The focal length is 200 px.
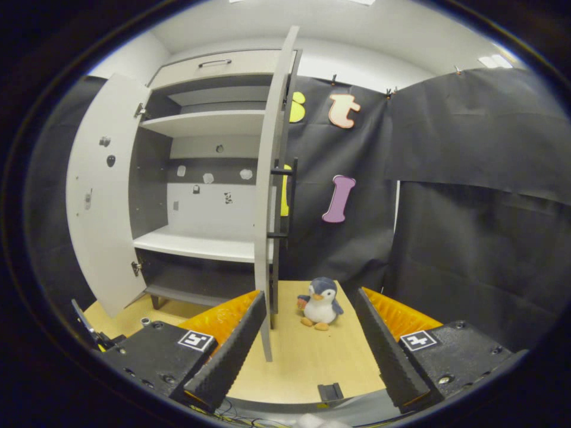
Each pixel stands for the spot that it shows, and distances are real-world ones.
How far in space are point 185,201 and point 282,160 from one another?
53.6 centimetres

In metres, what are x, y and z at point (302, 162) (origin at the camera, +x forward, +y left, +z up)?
(1.003, -0.088, 0.319)

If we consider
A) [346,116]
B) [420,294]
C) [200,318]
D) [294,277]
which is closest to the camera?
[200,318]

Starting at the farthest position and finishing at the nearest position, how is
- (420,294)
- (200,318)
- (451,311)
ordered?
(420,294), (451,311), (200,318)

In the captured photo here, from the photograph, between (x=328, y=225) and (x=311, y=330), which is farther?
(x=328, y=225)

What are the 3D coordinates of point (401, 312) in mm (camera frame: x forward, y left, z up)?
(89, -71, -71)

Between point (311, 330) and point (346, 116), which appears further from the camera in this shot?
point (346, 116)

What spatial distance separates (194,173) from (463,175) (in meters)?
1.144

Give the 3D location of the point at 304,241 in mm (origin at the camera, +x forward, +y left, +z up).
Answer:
(1090, -107, -178)

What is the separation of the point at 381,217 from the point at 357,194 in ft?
0.793

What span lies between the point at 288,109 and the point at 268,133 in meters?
0.288

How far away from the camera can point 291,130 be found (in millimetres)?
966

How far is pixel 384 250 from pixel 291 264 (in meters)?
0.605

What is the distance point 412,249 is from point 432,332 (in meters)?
0.986

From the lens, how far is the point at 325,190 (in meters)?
1.033

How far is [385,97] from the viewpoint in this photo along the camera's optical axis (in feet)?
3.071

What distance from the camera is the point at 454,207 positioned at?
23.23 inches

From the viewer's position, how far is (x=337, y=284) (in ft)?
3.269

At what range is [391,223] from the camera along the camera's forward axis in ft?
3.547

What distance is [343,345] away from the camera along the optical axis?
0.501m

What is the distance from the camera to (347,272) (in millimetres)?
1135

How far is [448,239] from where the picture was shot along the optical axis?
2.002 ft

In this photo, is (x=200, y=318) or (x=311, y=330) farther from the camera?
(x=311, y=330)
